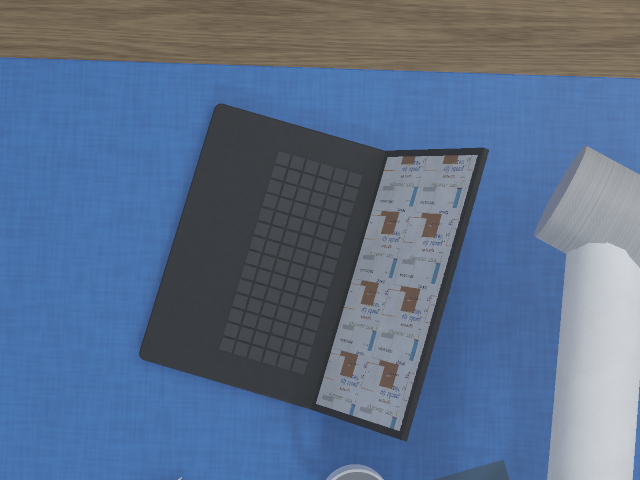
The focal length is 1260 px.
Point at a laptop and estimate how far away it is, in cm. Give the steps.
Position in the image: (313, 267)
Endpoints: (272, 397), (346, 139)
Span in pixels = √((346 − 272)² + (397 − 139)²) = 268 px
Real span ≈ 34.0 cm
Depth = focal length × real span ÷ span in pixels = 1260 × 34.0 ÷ 268 = 159.9 cm
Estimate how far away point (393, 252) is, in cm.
152.8
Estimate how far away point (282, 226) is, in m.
1.605
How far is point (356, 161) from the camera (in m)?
1.615
